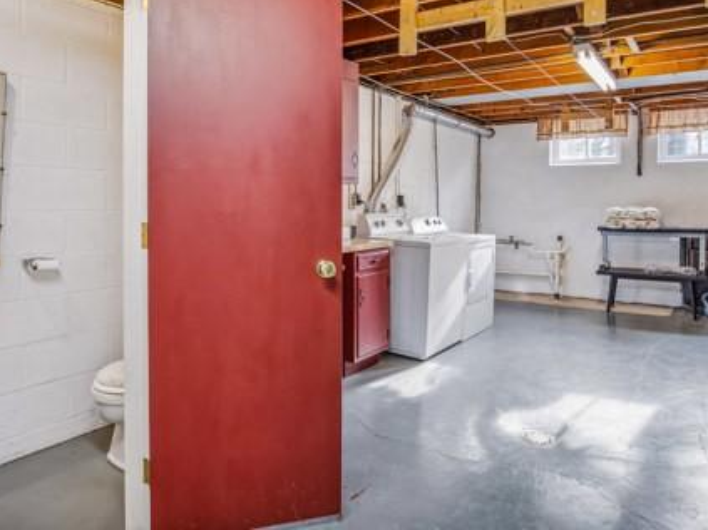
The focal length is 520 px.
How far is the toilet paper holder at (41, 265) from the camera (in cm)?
260.4
